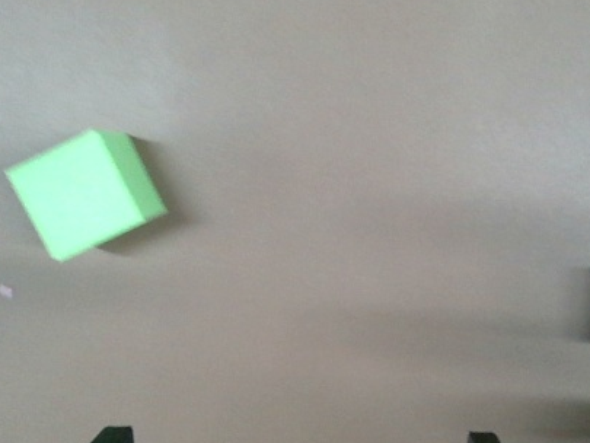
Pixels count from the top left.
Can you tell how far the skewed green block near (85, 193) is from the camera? 34.4 centimeters
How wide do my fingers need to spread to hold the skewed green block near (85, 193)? 7.8 centimeters
